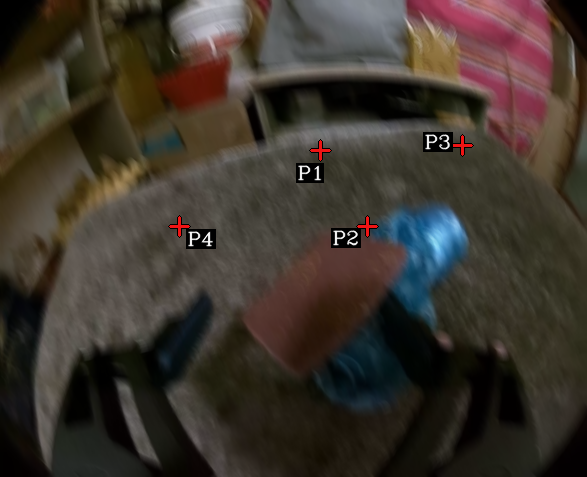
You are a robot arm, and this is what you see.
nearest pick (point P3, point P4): point P4
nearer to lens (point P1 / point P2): point P2
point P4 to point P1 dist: 16.8 centimeters
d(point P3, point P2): 22.3 centimeters
